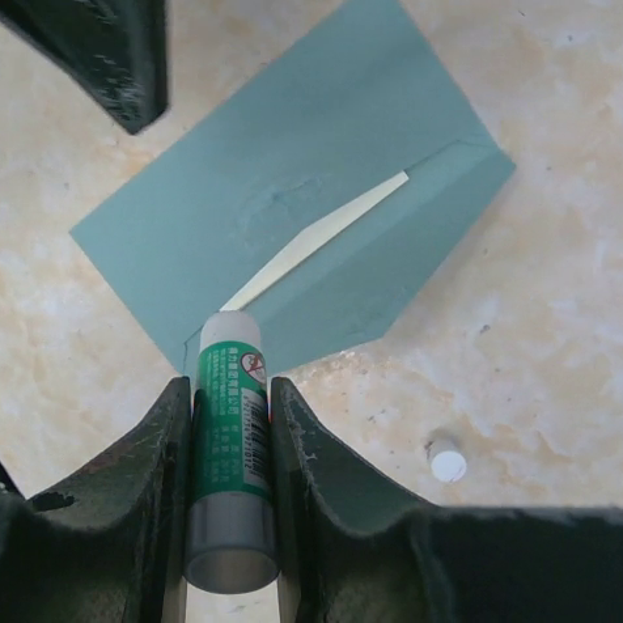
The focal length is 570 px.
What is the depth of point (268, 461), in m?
0.124
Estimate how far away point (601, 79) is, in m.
0.296
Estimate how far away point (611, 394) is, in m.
0.325
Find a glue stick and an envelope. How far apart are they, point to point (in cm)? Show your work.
Glue stick: pixel (232, 538), depth ~ 10.6 cm
Envelope: pixel (352, 115), depth ~ 30.8 cm
Gap across the image ~ 16.1 cm
Depth gap = 30.8 - 10.6 = 20.2 cm
Straight-line distance = sqrt(gap across the image**2 + depth gap**2) = sqrt(16.1**2 + 20.2**2) = 25.8 cm
